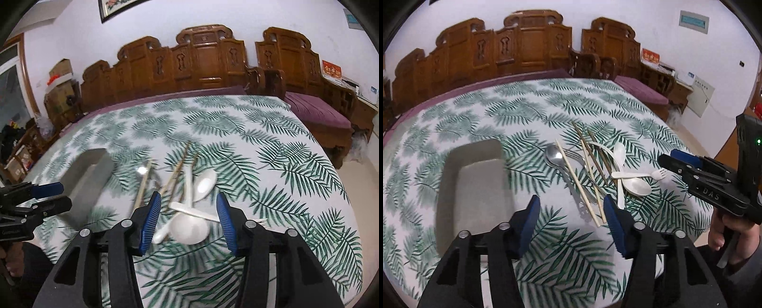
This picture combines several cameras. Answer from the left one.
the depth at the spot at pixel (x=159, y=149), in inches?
14.8
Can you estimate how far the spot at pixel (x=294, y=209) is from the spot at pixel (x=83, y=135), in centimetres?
89.0
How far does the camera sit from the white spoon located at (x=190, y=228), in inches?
7.5
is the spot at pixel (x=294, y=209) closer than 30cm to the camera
yes
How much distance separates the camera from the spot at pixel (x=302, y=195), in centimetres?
19.9
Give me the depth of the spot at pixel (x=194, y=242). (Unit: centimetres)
16.2
